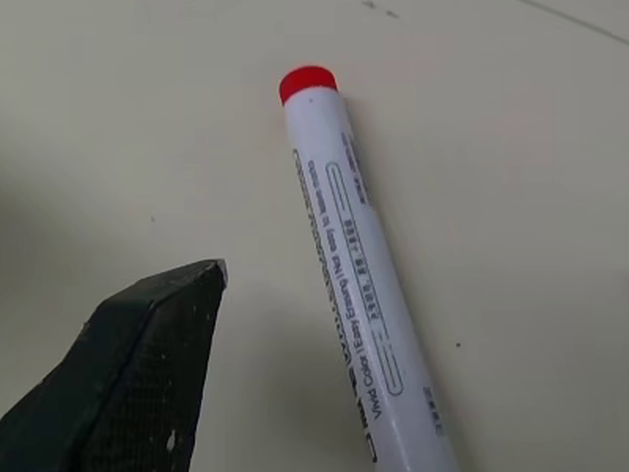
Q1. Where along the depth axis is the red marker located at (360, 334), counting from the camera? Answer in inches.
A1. 4.6

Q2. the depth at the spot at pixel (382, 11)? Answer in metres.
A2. 0.173

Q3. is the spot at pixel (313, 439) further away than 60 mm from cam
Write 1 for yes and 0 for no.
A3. 1

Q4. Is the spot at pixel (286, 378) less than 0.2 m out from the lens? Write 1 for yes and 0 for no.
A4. 1

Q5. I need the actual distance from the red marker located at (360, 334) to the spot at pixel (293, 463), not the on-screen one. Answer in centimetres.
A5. 2.6

